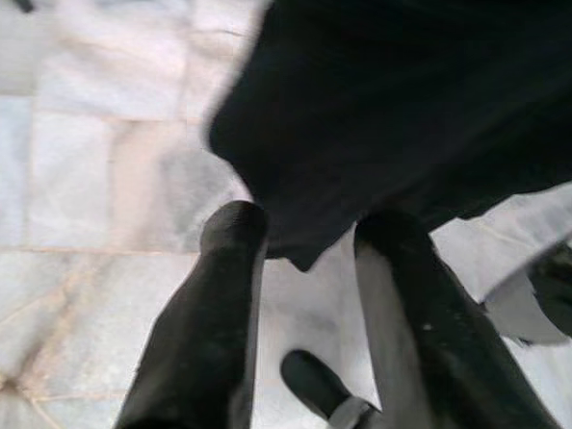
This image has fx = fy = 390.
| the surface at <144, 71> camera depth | 74 cm. |
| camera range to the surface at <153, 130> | 71 cm. |
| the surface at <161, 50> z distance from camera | 76 cm. |
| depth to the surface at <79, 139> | 70 cm. |
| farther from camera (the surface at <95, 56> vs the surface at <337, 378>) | The surface at <95, 56>. |
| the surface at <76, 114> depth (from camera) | 71 cm. |
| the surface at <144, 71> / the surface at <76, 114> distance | 15 cm. |
